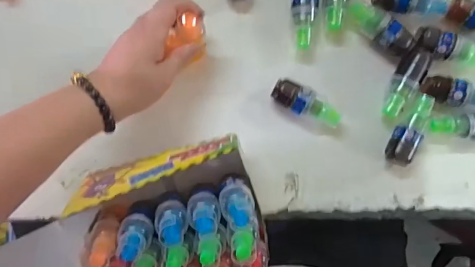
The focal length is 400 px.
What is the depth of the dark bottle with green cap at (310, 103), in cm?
43.0
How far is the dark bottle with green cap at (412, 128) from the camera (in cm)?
42.9
